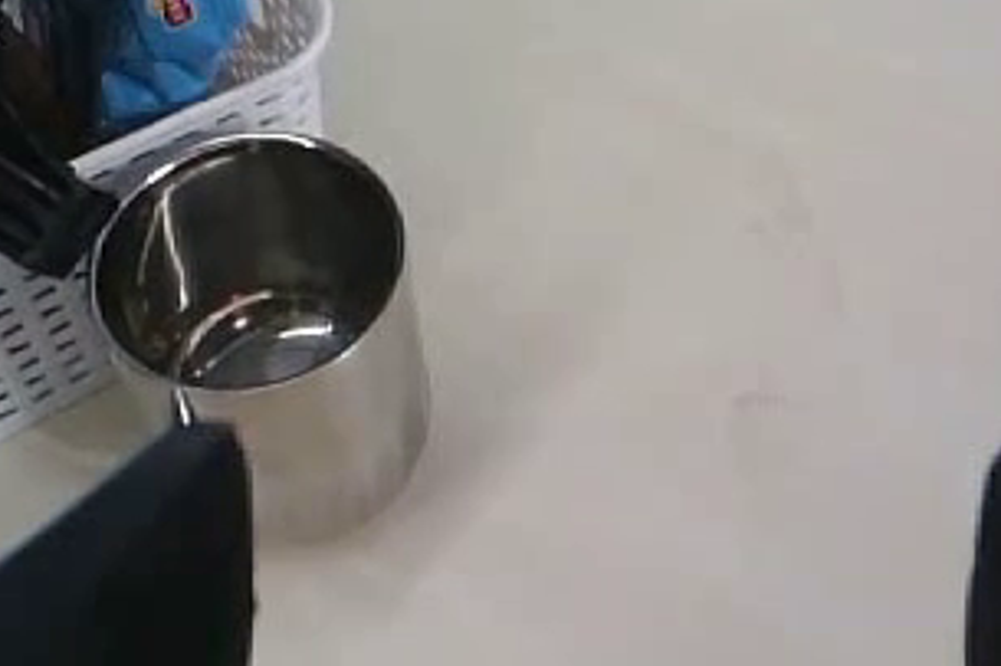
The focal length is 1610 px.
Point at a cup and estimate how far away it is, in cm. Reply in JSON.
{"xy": [251, 264], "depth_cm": 38.2}
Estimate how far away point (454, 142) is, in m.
0.465
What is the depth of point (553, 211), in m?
0.449
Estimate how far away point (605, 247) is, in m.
0.441
